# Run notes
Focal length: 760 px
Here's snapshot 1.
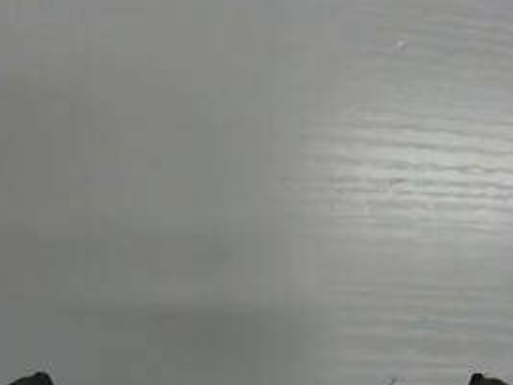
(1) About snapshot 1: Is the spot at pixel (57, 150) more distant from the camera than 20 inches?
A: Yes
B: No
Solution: B
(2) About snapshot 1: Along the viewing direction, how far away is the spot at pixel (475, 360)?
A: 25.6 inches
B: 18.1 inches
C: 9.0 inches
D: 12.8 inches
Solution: C
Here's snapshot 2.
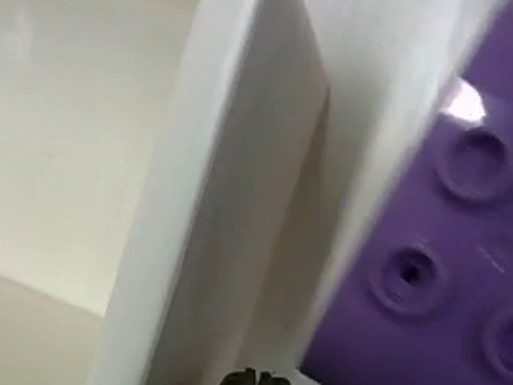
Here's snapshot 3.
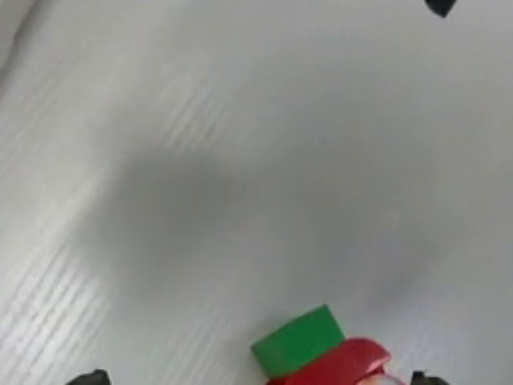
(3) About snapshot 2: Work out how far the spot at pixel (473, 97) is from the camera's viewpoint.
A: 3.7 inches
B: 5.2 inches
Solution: A
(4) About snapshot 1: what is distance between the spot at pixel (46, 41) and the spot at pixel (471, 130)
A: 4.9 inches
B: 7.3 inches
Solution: A
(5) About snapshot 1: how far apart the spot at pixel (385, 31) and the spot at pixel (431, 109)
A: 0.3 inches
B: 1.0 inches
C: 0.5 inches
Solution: B
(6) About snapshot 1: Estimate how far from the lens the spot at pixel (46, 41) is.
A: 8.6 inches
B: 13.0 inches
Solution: A
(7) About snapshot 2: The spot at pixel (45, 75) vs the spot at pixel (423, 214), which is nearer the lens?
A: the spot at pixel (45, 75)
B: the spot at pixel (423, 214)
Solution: B
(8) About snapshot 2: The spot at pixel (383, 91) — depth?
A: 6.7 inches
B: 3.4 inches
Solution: A
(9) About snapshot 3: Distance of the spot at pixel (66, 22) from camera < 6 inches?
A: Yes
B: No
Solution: B
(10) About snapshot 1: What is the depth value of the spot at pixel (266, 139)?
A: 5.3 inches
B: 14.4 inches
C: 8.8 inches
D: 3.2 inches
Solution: C
